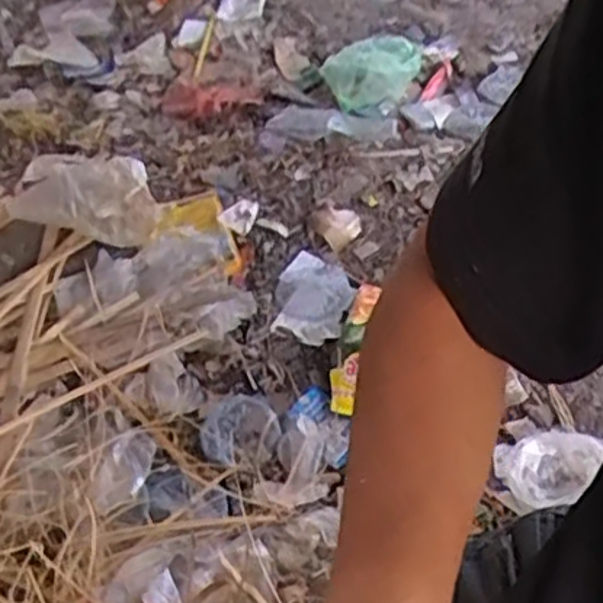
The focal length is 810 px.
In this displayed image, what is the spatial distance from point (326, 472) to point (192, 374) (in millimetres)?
205

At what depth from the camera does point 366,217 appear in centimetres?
111.5

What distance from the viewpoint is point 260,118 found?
1.28 metres

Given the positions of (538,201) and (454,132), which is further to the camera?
(454,132)

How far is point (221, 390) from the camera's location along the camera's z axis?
0.95m

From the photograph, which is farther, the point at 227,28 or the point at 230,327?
the point at 227,28

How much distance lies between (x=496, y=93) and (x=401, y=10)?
325 millimetres

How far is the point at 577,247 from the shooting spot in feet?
1.14

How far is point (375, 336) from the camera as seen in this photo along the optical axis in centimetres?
44.3

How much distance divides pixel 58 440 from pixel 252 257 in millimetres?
348

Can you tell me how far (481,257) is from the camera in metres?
0.39

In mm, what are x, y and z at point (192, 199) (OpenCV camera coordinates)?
(-153, -141, 1166)

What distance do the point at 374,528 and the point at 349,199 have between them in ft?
2.75

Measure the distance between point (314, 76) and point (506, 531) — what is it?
3.427 feet

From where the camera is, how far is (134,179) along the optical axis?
3.722 feet

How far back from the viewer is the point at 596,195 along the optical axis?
1.088 feet

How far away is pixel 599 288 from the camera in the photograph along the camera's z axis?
35.2cm

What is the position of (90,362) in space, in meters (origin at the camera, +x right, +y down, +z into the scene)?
(-0.255, 0.075, 0.979)

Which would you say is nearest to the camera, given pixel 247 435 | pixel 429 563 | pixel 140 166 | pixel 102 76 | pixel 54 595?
pixel 429 563

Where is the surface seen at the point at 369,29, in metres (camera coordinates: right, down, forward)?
(0.118, -0.465, 1.466)

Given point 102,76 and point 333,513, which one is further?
point 102,76

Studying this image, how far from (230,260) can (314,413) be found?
262 mm

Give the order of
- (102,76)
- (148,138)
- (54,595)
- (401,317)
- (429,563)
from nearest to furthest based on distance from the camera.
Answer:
1. (429,563)
2. (401,317)
3. (54,595)
4. (148,138)
5. (102,76)
